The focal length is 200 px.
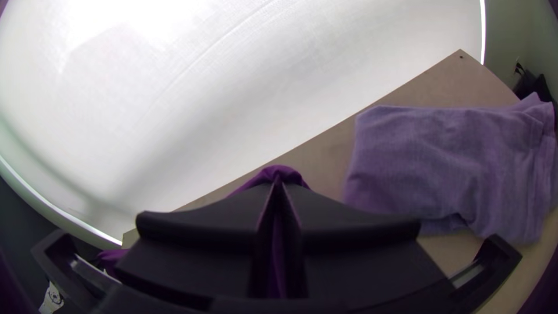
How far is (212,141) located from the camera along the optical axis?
361mm

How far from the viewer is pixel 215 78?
282 millimetres

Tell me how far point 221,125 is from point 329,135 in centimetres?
18.3

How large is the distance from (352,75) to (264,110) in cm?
16.3

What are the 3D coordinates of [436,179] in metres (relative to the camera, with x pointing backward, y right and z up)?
(-0.145, 0.152, -0.044)

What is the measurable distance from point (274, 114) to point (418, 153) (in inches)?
9.34

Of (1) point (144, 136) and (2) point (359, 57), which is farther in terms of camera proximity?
(1) point (144, 136)

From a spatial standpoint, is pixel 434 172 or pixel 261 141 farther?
pixel 261 141

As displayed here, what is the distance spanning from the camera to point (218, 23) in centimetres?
22.9

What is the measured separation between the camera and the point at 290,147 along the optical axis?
0.37 meters

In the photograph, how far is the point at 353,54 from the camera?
29.0 centimetres

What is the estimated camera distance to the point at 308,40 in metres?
0.27

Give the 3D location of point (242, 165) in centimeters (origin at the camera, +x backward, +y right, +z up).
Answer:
(-40.8, -7.8, -6.7)

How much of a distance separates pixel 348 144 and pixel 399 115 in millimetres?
94

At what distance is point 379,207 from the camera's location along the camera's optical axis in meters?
0.18

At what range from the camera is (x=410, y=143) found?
176 mm

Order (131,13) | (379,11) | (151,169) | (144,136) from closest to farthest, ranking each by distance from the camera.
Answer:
1. (131,13)
2. (379,11)
3. (144,136)
4. (151,169)

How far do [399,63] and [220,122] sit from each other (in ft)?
1.12

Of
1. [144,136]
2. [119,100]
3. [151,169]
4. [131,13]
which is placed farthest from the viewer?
[151,169]

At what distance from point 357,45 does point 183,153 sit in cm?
37.7

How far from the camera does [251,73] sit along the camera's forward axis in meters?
0.29

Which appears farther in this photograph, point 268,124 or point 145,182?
point 145,182

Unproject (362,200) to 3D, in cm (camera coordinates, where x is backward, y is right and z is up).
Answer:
(-19.8, 9.2, -7.5)
